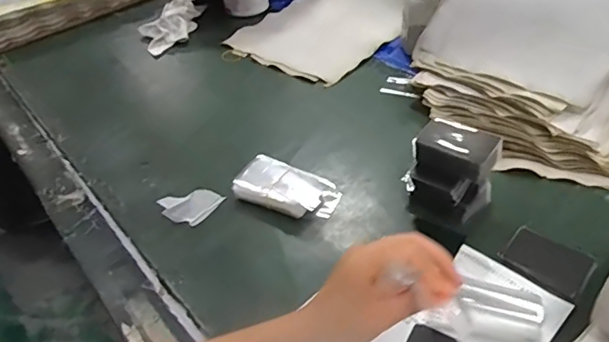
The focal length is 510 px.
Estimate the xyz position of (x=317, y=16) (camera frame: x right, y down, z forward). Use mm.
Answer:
(31, -326, 1077)

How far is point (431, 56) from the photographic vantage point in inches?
32.39

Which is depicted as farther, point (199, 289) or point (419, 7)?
point (419, 7)

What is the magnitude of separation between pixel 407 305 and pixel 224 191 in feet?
1.253

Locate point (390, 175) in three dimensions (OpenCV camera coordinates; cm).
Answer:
(11.9, 0.6, 68.7)

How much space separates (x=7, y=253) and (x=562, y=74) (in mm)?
1810

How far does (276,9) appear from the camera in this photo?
1150 millimetres

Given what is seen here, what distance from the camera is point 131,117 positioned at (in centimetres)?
86.6

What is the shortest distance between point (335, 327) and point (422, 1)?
0.663m

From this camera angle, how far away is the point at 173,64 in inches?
39.48

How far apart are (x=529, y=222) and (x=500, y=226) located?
3.4 centimetres

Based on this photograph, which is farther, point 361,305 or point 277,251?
point 277,251

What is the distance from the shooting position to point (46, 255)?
1.765 metres

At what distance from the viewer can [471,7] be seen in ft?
2.633

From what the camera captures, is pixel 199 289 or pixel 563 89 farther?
pixel 563 89

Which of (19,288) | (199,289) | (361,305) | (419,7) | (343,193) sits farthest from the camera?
(19,288)

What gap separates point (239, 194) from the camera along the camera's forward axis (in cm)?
66.3

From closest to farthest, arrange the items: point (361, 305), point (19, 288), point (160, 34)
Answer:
point (361, 305)
point (160, 34)
point (19, 288)

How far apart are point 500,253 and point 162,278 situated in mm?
389

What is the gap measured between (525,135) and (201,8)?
81.5cm

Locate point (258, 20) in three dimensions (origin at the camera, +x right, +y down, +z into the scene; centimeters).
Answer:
(-9.7, -32.6, 111.7)

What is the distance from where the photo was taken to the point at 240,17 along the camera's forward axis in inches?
44.27

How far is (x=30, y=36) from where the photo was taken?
1.123 meters
